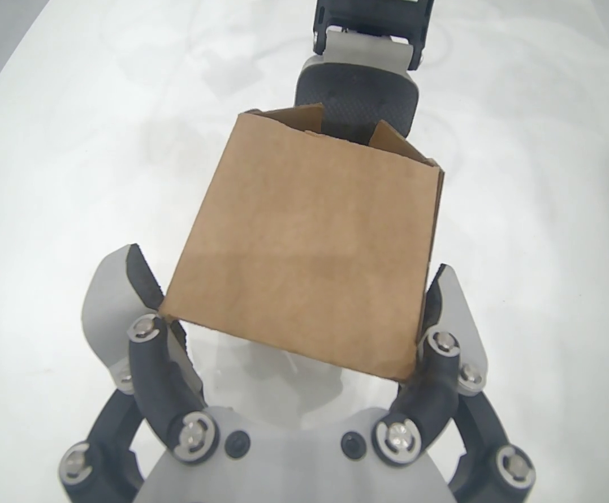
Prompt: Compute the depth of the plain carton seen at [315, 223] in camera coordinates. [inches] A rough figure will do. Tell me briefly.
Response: 4 inches.

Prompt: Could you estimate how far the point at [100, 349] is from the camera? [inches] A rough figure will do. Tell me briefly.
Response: Estimated at 3 inches.

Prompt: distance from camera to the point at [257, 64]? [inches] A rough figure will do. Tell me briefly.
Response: 8 inches, roughly.

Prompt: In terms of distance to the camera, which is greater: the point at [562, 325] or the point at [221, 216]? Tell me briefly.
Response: That's the point at [562, 325].

